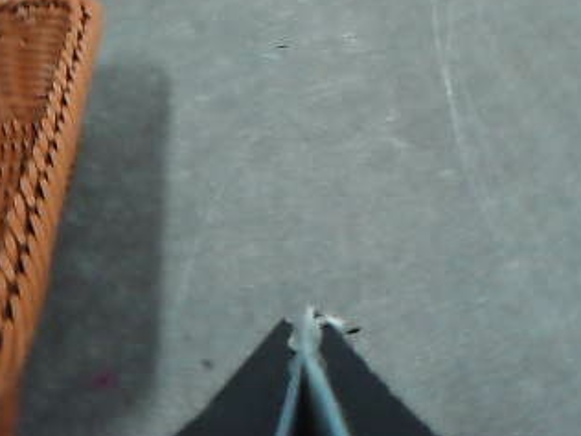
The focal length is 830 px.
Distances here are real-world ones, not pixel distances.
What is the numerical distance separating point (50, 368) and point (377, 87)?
22.4 cm

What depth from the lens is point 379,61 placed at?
1.499ft

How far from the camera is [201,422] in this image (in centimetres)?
9.4

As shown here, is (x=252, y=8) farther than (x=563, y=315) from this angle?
Yes

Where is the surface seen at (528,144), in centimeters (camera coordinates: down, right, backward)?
(-3.3, 10.8, -37.2)

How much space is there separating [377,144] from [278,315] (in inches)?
4.64

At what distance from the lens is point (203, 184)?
383mm

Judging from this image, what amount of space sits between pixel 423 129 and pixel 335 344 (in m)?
0.29

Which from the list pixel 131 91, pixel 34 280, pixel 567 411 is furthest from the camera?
pixel 131 91

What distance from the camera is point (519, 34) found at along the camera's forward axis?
1.503 feet

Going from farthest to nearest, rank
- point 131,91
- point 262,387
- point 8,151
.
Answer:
point 131,91 > point 8,151 > point 262,387

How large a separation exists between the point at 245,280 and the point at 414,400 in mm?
88

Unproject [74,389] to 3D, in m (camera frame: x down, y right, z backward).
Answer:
(0.059, -0.075, -0.293)

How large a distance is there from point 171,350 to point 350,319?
0.07 meters

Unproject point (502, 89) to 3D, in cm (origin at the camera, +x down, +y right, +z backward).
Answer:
(-6.5, 10.8, -41.4)

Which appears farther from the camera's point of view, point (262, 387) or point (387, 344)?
point (387, 344)

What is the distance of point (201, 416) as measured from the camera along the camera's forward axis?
0.10 metres

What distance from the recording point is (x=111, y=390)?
29.0 centimetres

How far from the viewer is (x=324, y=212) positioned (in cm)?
35.4

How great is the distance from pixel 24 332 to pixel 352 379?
0.09m

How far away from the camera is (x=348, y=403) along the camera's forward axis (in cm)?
9.9

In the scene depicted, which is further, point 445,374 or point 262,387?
point 445,374

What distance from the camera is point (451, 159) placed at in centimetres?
37.2
